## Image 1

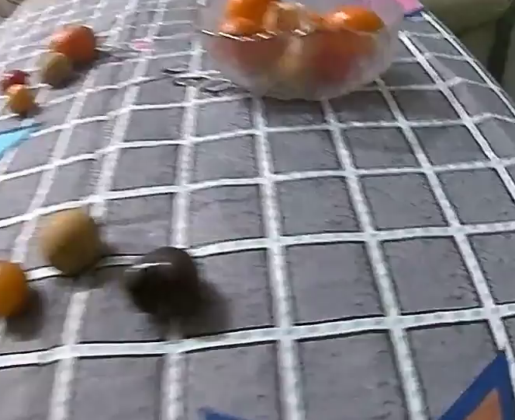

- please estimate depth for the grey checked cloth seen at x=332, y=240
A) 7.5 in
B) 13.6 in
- A) 7.5 in
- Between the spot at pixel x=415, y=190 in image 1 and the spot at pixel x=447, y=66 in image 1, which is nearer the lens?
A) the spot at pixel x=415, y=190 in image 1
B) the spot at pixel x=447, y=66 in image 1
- A) the spot at pixel x=415, y=190 in image 1
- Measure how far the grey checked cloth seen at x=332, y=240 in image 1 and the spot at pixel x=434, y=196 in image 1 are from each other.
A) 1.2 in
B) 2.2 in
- B) 2.2 in
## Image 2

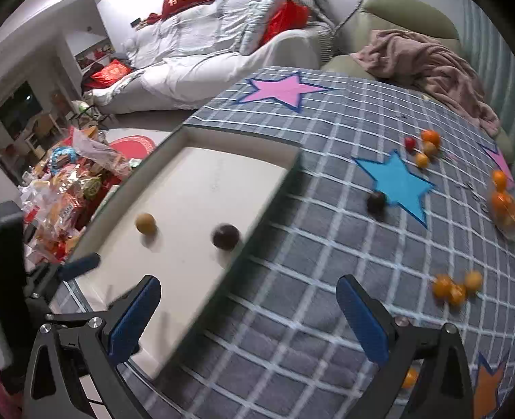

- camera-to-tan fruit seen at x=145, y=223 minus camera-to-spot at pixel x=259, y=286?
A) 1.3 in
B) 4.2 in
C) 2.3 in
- A) 1.3 in
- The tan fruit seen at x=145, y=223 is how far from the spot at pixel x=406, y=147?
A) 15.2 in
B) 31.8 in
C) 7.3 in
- A) 15.2 in
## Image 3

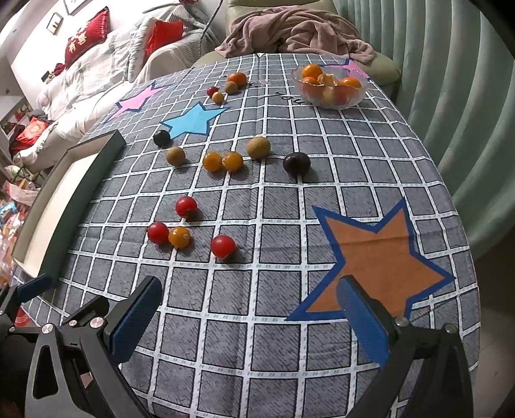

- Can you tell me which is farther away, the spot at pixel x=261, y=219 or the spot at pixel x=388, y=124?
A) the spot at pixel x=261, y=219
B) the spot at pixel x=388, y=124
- B) the spot at pixel x=388, y=124
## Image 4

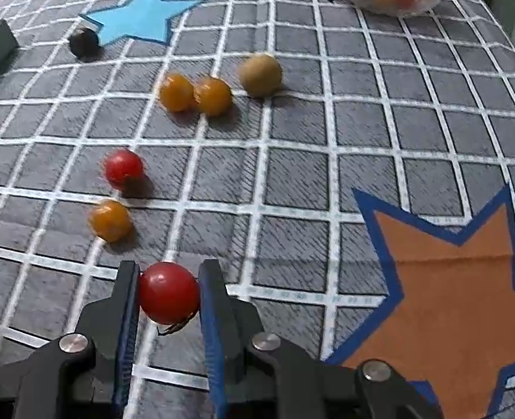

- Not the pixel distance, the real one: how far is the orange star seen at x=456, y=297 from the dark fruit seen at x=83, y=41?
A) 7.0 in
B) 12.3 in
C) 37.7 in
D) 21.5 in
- B) 12.3 in
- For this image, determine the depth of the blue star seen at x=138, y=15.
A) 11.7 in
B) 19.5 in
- A) 11.7 in
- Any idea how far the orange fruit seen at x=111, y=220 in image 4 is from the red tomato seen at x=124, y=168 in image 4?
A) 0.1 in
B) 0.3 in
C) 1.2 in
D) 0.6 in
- C) 1.2 in
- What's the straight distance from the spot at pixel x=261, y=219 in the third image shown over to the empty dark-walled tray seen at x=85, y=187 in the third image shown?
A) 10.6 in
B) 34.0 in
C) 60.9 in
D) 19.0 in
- A) 10.6 in
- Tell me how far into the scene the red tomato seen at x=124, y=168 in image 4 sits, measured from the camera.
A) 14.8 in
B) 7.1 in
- B) 7.1 in
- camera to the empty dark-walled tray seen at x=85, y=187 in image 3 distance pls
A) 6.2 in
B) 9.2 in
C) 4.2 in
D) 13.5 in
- B) 9.2 in
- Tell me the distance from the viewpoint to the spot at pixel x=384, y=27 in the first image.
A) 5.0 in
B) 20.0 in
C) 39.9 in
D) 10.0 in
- D) 10.0 in
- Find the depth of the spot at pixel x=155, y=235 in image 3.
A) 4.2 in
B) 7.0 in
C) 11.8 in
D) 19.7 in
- B) 7.0 in
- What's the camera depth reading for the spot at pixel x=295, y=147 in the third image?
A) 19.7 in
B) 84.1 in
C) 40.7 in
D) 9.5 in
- D) 9.5 in
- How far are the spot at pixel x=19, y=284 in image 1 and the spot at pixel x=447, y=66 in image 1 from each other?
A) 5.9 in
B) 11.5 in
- B) 11.5 in
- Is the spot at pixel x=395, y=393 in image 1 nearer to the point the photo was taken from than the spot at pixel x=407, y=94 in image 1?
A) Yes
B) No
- A) Yes
